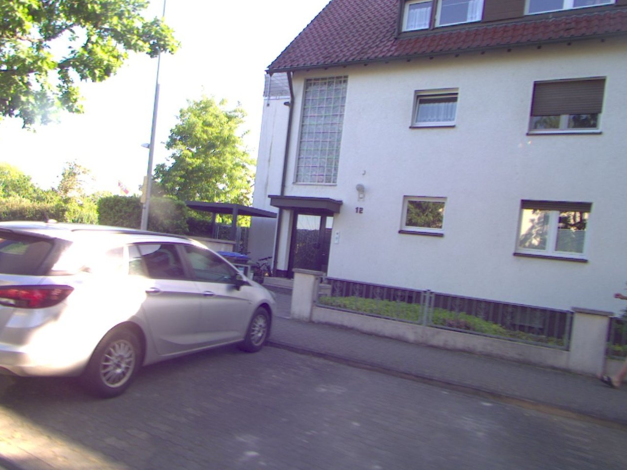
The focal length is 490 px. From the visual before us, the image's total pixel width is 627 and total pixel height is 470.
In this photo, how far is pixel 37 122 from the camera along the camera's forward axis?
7742 millimetres

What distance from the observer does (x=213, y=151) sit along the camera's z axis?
34367mm

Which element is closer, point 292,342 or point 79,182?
point 292,342

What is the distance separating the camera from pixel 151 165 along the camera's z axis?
10850mm

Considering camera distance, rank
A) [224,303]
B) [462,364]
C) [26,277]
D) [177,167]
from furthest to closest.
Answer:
[177,167], [462,364], [224,303], [26,277]

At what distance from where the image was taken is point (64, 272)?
12.5 ft

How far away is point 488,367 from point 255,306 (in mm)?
3410

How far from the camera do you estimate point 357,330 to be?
8800 mm

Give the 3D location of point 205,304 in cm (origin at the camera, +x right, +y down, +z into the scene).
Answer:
(-121, 75, 533)

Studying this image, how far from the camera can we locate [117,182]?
1465 inches

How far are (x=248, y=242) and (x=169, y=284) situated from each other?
44.9ft

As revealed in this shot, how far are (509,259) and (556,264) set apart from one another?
98 cm

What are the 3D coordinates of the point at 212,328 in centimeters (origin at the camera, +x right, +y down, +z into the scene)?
(-117, 103, 550)

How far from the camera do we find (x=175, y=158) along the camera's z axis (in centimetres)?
3528

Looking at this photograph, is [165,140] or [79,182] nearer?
[79,182]

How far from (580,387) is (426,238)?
6958 mm

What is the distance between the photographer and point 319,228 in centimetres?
1484

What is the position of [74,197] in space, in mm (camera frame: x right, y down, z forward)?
(-12739, -1969, 24901)

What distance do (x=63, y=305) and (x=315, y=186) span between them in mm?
11533

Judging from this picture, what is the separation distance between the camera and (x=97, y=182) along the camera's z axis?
25272mm

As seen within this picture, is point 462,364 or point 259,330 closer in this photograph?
point 259,330

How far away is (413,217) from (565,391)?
9.99 meters

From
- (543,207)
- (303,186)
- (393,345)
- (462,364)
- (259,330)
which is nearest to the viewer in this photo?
(259,330)
